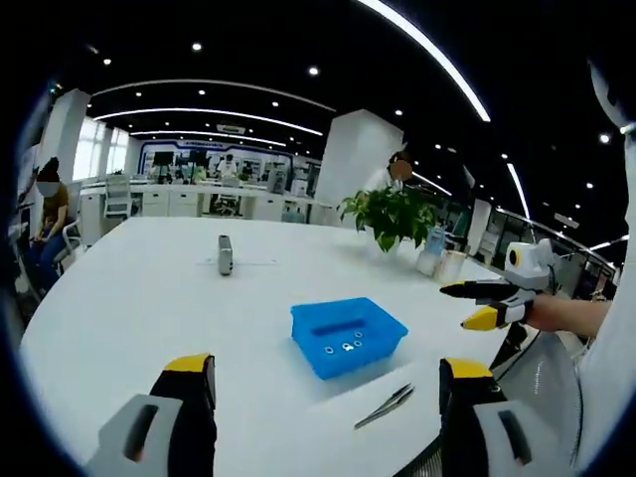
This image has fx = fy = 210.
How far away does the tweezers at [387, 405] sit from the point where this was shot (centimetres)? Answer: 22.2cm
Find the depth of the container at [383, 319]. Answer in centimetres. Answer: 36.5cm
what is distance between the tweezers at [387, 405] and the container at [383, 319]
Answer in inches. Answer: 6.6in
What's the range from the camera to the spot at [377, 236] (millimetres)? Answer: 771mm
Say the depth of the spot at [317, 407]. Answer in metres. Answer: 0.207m
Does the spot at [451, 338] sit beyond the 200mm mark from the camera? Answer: Yes
